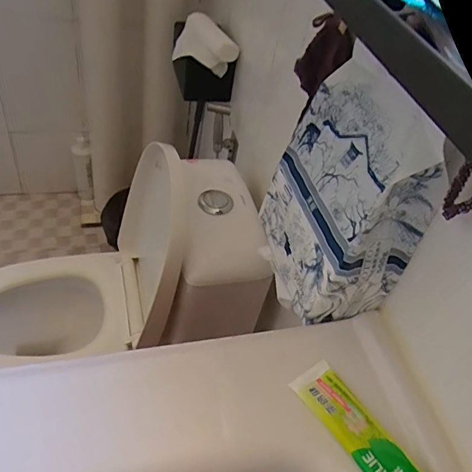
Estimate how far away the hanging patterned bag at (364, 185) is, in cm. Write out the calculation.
Edge pixels: (406, 92), (283, 306)
True size ≈ 30.6 cm
Size in the image = sqrt((406 - 283)^2 + (306 - 92)^2) = 247 px
Focal length ≈ 450 px
Depth = focal length * true size / size in the image = 450 * 30.6 / 247 = 55.7 cm
